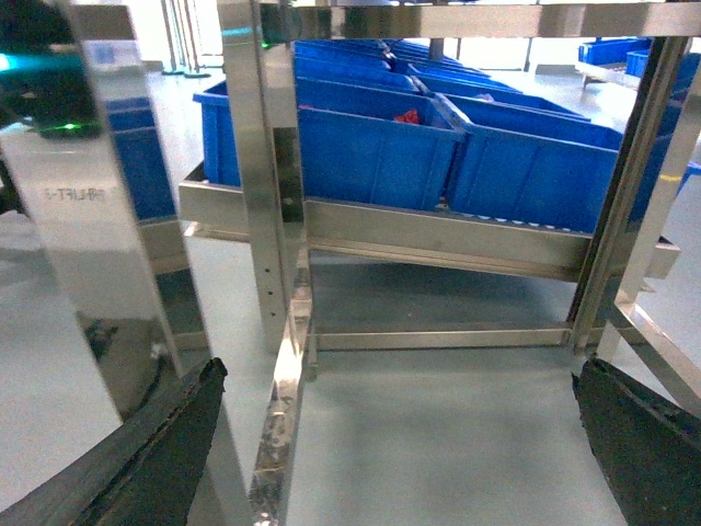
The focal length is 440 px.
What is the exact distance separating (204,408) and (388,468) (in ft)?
2.319

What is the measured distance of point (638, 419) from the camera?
78mm

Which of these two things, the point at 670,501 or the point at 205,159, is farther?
the point at 205,159

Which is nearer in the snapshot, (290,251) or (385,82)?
(290,251)

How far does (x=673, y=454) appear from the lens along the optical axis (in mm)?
71

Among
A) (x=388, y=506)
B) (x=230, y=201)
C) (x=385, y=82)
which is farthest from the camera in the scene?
(x=385, y=82)

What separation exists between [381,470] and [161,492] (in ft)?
2.331

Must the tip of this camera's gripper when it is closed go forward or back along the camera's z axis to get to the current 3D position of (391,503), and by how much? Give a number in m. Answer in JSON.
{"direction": "forward", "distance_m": 0.575}

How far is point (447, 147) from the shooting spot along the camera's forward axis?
2.638 ft

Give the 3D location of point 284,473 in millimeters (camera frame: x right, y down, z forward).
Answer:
(-84, 229, 496)

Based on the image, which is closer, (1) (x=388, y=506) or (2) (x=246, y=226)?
(1) (x=388, y=506)

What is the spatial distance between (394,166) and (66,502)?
0.802 m

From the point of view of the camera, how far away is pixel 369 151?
0.803 m

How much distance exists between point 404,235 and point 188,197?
40.4 cm

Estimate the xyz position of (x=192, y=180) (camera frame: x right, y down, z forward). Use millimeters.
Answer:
(-311, -174, 820)

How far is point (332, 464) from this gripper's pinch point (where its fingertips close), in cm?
69.8

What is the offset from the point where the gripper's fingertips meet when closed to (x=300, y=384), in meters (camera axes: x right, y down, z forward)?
(-0.093, 0.139, 0.537)

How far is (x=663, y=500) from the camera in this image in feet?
0.245

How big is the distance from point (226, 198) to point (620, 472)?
78.6 cm

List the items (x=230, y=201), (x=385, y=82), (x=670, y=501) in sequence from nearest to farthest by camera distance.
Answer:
1. (x=670, y=501)
2. (x=230, y=201)
3. (x=385, y=82)

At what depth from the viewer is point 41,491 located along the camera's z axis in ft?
0.210

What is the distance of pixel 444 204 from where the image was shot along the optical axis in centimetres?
90.6

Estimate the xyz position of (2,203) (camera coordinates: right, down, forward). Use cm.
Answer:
(-109.4, -21.4, 134.0)

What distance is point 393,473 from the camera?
28.24 inches

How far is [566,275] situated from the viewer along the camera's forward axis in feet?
2.976

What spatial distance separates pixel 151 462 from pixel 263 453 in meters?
0.488

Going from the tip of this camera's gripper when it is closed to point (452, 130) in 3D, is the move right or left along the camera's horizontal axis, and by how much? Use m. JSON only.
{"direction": "right", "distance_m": 0.161}
